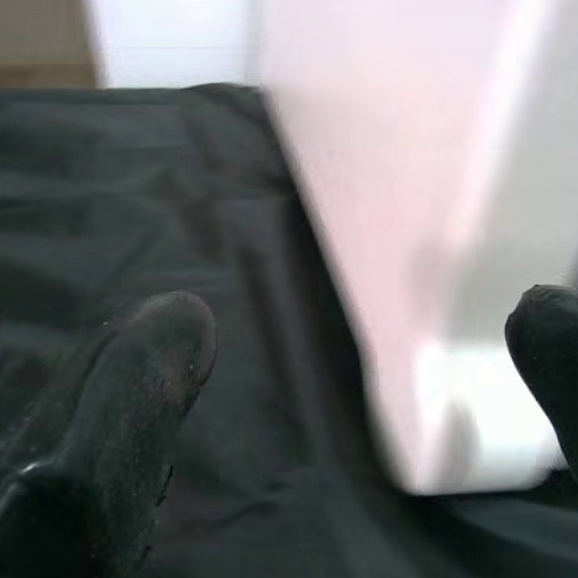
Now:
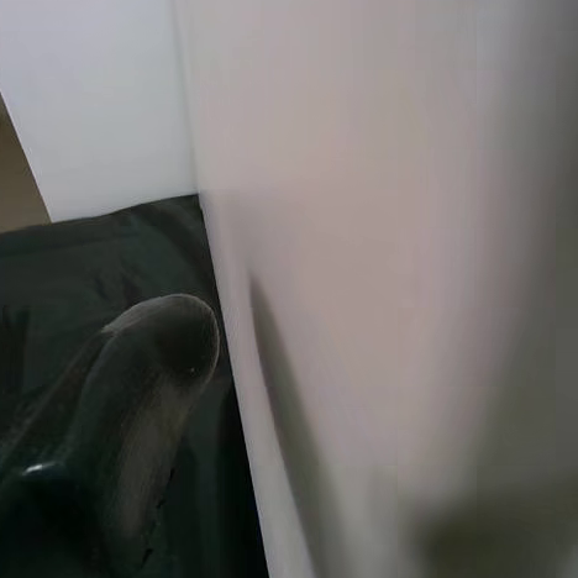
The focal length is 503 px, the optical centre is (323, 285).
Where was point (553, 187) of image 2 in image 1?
out of view
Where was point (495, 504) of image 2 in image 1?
out of view
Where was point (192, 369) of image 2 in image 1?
on the gripper
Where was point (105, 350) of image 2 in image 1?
on the gripper
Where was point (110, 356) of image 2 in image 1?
on the gripper
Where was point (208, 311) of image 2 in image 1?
on the gripper
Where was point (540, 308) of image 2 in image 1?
out of view
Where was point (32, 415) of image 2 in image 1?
on the gripper
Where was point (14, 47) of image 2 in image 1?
out of view
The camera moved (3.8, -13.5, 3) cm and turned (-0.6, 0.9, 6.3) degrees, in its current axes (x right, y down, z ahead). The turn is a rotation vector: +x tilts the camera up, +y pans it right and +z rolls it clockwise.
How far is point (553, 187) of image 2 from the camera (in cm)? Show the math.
In image 1: out of view, so can't triangulate
Estimated depth ≈ 4.4 cm
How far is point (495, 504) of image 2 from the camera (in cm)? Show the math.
In image 1: out of view, so can't triangulate
Estimated depth ≈ 6.1 cm
